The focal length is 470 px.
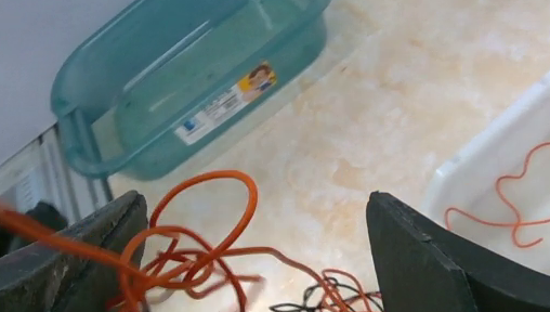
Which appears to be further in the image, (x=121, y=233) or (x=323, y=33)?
(x=323, y=33)

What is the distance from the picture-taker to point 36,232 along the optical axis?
0.424 m

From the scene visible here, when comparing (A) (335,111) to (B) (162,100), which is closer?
(A) (335,111)

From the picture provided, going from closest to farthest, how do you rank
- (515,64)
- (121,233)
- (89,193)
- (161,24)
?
(121,233) < (515,64) < (89,193) < (161,24)

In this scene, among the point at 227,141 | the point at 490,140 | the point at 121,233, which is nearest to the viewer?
the point at 121,233

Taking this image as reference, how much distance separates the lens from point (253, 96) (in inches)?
20.94

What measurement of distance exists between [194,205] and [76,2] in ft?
1.045

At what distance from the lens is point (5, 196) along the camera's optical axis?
2.199 feet

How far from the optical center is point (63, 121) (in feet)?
1.872

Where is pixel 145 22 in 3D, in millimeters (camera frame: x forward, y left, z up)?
(641, 180, 186)

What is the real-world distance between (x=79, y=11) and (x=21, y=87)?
139 millimetres

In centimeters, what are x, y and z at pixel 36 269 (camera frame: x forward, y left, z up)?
(8.4, 4.3, -2.0)

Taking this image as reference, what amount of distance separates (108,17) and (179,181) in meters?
0.265

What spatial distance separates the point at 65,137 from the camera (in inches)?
21.54

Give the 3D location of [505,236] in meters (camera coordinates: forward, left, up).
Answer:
(0.376, -0.183, -0.064)

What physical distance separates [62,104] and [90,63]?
7.6 centimetres

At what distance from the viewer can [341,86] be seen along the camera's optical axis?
1.715 ft

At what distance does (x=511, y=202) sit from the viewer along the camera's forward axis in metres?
0.386

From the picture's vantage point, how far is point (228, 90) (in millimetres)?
497

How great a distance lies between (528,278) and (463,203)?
0.323 metres

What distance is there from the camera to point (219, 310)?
451mm

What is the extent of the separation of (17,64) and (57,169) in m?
0.152

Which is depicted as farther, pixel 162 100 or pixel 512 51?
pixel 162 100
